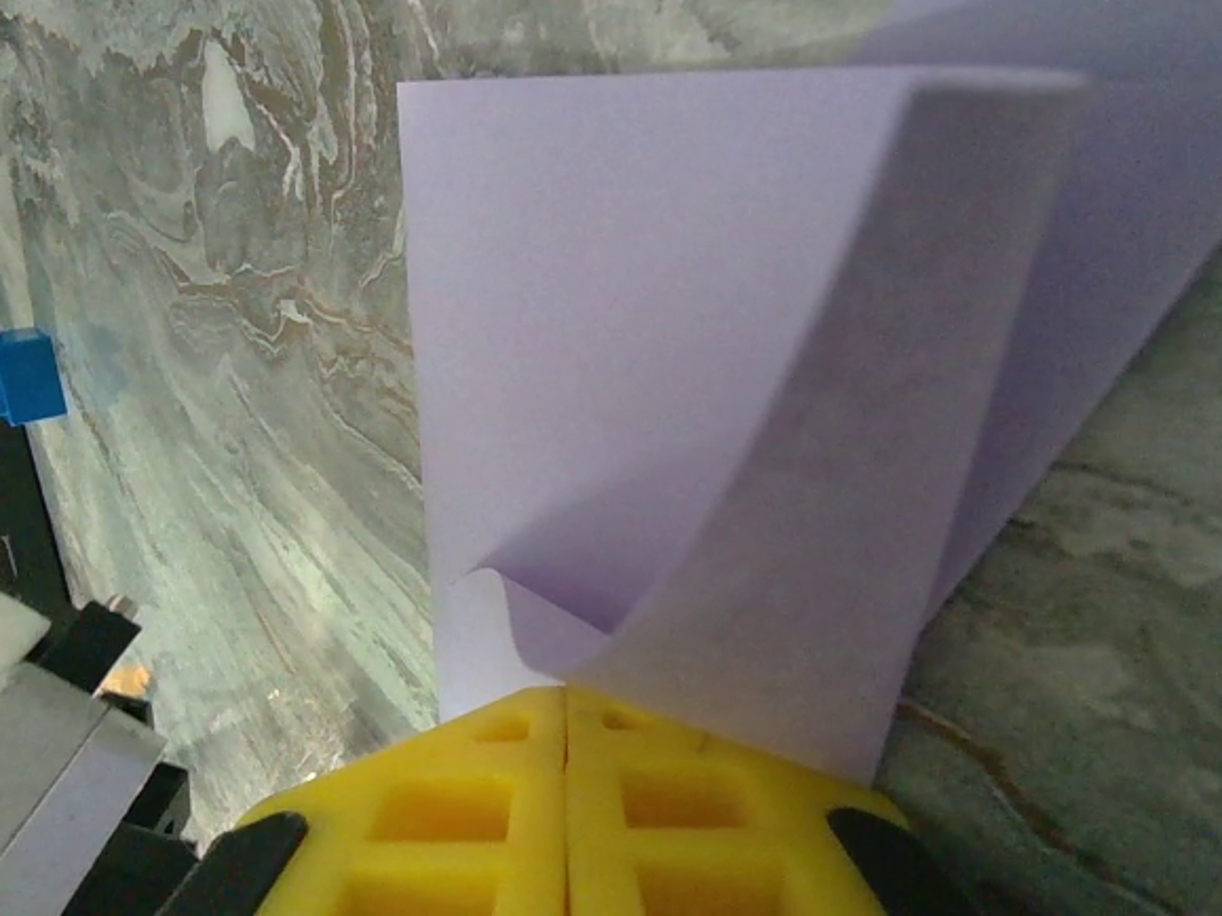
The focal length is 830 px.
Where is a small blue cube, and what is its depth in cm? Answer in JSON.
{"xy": [20, 393], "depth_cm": 31.3}
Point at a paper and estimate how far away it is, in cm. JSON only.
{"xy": [765, 334], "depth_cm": 6.3}
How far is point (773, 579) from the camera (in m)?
0.067
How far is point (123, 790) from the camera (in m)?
0.103
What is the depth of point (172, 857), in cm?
15.3
